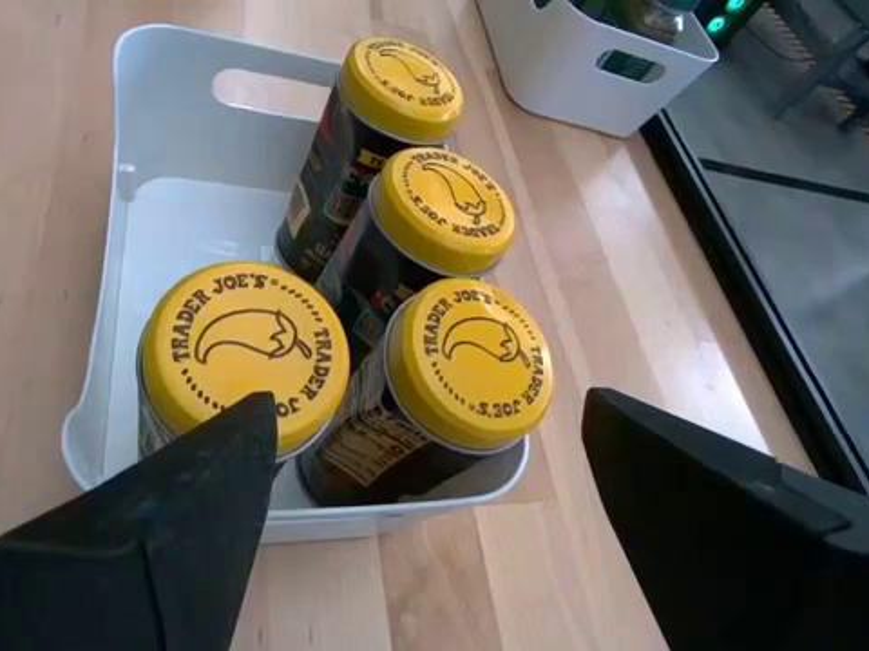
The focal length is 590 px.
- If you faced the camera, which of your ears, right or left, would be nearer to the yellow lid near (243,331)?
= right
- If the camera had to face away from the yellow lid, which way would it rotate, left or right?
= right
